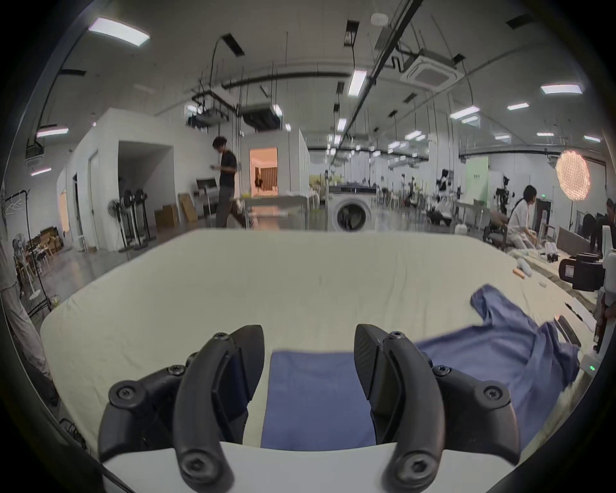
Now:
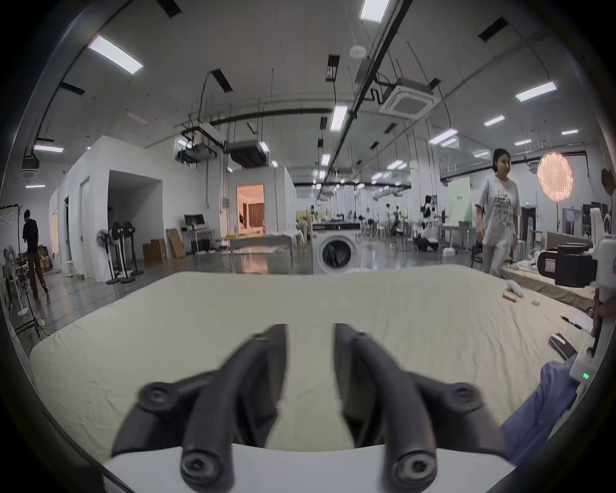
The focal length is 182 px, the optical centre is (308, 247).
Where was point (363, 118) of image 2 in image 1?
[382, 86]
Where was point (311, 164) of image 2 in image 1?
[326, 129]
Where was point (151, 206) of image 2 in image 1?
[163, 172]
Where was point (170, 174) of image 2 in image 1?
[181, 140]
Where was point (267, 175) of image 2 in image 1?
[281, 138]
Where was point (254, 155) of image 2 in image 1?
[268, 117]
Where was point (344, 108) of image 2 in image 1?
[362, 73]
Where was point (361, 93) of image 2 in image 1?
[381, 60]
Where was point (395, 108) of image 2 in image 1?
[416, 78]
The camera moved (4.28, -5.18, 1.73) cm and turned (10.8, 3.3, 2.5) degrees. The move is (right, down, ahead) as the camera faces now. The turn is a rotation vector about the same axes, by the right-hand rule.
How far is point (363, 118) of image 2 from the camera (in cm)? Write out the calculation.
Match in image 1: (382, 86)
Lens distortion: too large to triangulate
Depth by eye: about 615.6 cm
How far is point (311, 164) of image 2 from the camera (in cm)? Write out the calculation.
Match in image 1: (326, 129)
Lens distortion: too large to triangulate
Depth by eye: about 835.0 cm
